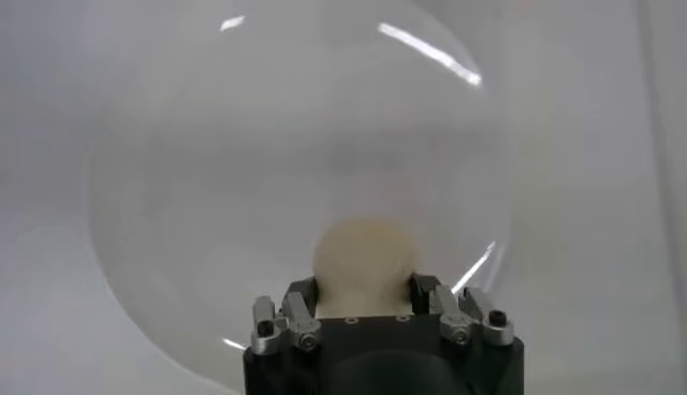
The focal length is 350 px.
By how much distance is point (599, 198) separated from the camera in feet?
1.039

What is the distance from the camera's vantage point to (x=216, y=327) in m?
0.243

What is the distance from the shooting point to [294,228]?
0.265 metres

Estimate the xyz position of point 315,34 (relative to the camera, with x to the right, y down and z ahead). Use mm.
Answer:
(-25, -133, 276)

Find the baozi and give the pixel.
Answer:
(365, 258)

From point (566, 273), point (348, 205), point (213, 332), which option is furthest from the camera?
point (566, 273)

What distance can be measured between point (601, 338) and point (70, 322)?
41.8 centimetres

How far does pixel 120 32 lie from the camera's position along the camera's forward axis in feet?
0.873

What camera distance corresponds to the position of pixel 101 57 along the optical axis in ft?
0.858

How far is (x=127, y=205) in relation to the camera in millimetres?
246

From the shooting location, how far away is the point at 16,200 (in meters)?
0.242

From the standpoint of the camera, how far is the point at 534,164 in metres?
0.310

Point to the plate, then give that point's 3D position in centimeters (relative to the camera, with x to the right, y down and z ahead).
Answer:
(192,172), at (-11.3, -2.3, 25.8)

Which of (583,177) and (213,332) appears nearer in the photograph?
(213,332)

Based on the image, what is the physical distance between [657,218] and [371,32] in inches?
12.18

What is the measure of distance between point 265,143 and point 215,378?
16.8 centimetres

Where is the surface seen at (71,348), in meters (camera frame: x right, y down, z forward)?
(-0.188, 0.098, 0.238)

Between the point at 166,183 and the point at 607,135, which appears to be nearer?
the point at 166,183

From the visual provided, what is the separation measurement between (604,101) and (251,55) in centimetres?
32.0
